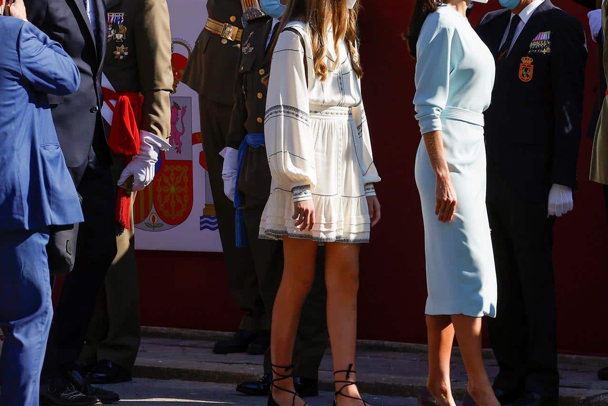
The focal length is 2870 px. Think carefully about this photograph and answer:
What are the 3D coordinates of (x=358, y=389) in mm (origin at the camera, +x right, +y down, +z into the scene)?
(261, 893, 13792)

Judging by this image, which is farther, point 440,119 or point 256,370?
point 256,370

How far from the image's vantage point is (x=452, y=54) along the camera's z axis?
38.2 feet

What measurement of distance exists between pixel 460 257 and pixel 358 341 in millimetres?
4046

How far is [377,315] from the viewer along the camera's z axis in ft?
51.2

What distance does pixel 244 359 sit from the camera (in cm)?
1506

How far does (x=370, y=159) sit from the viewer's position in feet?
40.6

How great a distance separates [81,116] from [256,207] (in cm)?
148

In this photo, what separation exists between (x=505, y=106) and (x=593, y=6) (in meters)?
1.19

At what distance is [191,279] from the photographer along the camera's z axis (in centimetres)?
1644

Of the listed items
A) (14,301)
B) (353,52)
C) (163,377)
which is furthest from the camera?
(163,377)

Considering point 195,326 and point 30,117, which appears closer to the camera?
point 30,117

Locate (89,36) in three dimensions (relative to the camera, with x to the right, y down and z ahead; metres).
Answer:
(-0.94, -0.72, 12.57)

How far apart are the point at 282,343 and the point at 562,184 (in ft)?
5.10

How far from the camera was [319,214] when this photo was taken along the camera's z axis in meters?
11.9

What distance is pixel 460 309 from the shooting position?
38.4 feet

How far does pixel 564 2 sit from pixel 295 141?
325 centimetres

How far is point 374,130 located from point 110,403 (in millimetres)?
2900

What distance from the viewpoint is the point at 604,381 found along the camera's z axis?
13.8 metres

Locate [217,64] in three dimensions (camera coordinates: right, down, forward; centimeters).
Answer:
(-45, -73, 1513)

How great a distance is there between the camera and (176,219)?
1632 cm

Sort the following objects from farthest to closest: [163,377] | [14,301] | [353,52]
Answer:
[163,377] > [353,52] > [14,301]
